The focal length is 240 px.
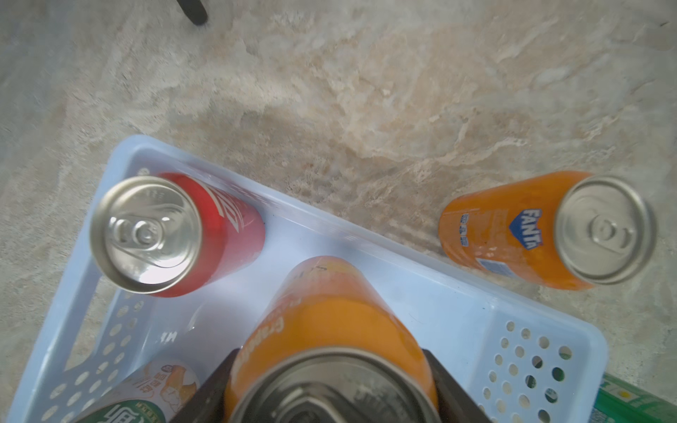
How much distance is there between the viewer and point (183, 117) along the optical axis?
235 millimetres

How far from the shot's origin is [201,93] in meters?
0.236

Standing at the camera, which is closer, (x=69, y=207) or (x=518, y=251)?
(x=518, y=251)

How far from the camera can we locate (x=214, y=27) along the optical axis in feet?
0.780

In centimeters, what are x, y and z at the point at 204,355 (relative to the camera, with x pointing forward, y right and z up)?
(22.7, -11.8, -11.6)

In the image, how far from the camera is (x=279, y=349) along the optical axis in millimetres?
61

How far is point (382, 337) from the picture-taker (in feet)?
0.212

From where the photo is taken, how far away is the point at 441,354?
0.231 meters

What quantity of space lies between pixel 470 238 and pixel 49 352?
0.293 m

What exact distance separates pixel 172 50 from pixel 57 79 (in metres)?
0.115

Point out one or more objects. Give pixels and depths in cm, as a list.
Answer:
- red aluminium can [147,235]: 11.7 cm
- orange aluminium can [330,321]: 6.5 cm

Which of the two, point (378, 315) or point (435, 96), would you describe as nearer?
point (378, 315)

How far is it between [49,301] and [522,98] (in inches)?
19.81

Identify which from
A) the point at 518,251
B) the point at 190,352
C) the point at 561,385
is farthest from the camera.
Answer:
the point at 190,352

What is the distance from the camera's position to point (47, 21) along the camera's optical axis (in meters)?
0.236

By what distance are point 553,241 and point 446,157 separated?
5.27 inches

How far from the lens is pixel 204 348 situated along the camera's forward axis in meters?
0.227

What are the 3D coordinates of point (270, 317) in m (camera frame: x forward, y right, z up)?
(0.075, -0.018, -0.027)
